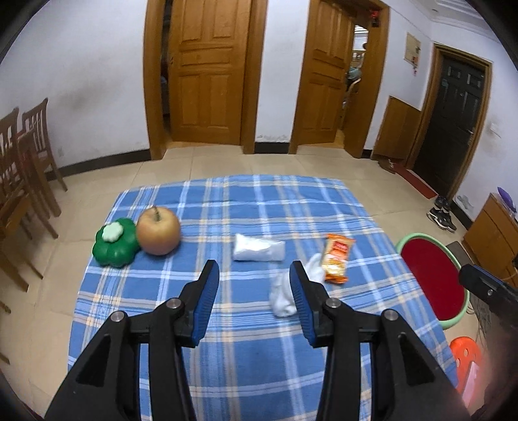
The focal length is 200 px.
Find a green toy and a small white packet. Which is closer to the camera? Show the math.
Green toy: at (116, 247), depth ≈ 23.5 cm
Small white packet: at (254, 249), depth ≈ 26.7 cm
Compare the depths: 23.5 < 26.7
Answer: green toy
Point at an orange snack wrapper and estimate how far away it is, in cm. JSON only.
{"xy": [335, 256], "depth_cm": 26.9}
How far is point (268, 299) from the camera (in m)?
0.235
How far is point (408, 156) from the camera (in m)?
2.142
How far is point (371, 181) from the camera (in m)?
1.716
